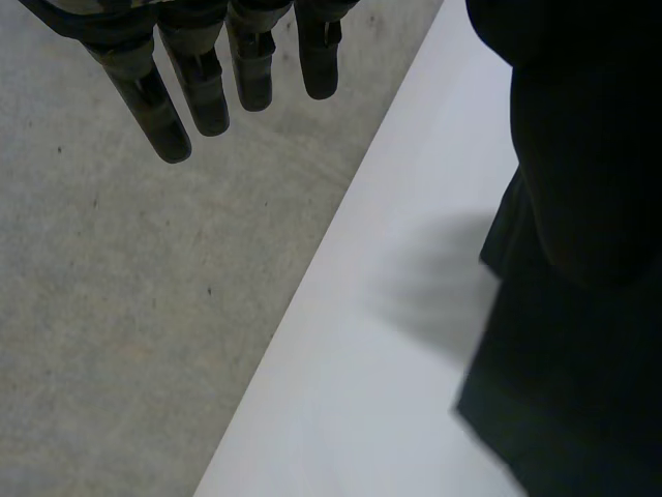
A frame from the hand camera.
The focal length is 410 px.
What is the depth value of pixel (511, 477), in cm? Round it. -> Roughly 15 cm.
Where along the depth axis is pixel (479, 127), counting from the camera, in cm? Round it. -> 30 cm or so.
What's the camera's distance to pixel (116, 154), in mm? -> 467 mm, roughly.
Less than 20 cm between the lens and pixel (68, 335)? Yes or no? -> no
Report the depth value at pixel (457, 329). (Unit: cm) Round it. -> The depth is 22 cm.
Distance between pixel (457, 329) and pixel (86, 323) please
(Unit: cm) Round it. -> Somewhere around 44 cm.
